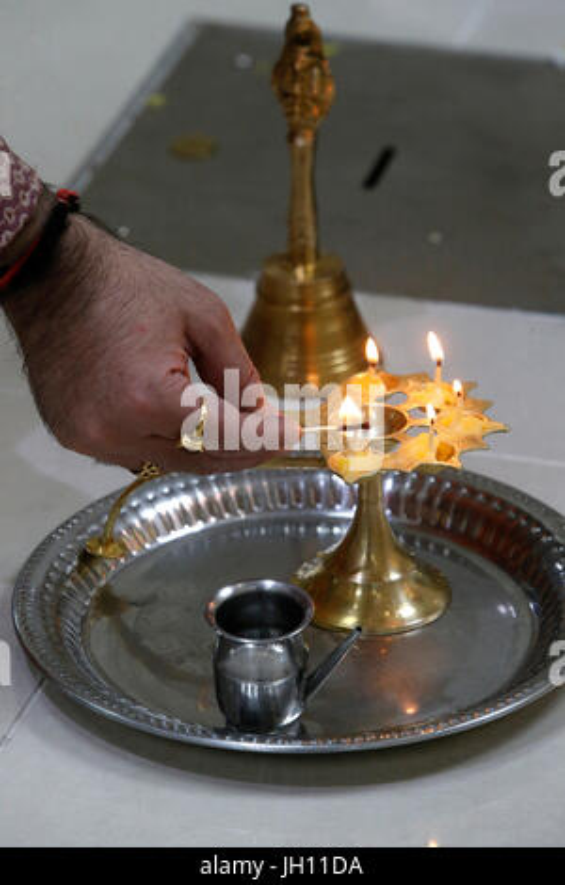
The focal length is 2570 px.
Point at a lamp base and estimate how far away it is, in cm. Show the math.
Pixel: (373, 577)
Endpoints: (339, 543), (419, 626)
Apparent size = √((419 − 339)² + (626 − 543)²) = 115 px
Physical size ≈ 4.7 cm
Depth = focal length × physical size / apparent size = 2570 × 4.7 / 115 = 105.0 cm
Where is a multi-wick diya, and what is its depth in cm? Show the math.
Pixel: (362, 460)
Endpoints: (366, 633), (430, 332)
Apparent size = √((430 − 366)² + (633 − 332)²) = 308 px
Physical size ≈ 12.6 cm
Depth = focal length × physical size / apparent size = 2570 × 12.6 / 308 = 105.1 cm
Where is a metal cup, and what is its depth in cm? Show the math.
Pixel: (266, 654)
Endpoints: (260, 580), (270, 731)
Apparent size = √((270 − 260)² + (731 − 580)²) = 151 px
Physical size ≈ 5.8 cm
Depth = focal length × physical size / apparent size = 2570 × 5.8 / 151 = 98.7 cm
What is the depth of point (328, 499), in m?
1.144
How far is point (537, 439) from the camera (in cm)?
122.4
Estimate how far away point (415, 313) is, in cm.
136.1
